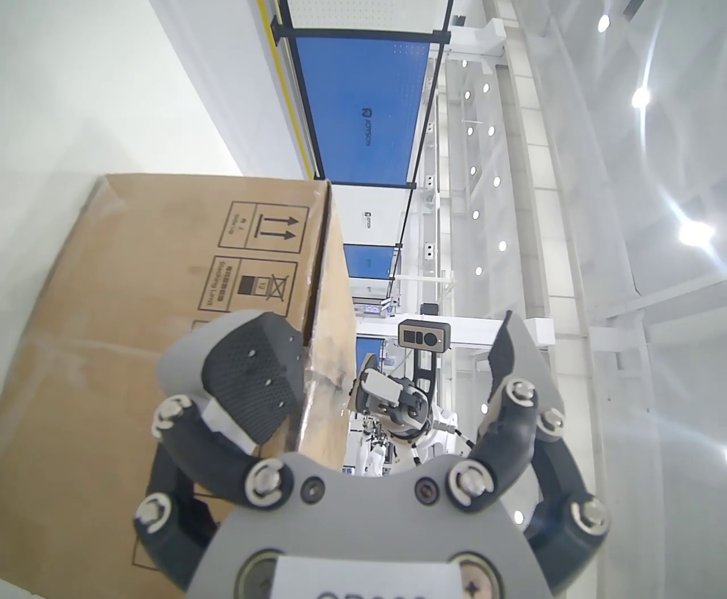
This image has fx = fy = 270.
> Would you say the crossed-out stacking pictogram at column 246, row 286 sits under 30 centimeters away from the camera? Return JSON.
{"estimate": true}
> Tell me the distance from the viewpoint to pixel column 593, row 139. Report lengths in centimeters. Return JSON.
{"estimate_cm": 430.9}
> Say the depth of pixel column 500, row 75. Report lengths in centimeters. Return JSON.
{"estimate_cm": 594.7}
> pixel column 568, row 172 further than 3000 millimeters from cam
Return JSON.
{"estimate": true}
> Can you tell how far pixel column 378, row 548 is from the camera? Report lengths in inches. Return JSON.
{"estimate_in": 2.0}
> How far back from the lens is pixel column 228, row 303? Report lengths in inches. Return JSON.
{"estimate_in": 5.6}
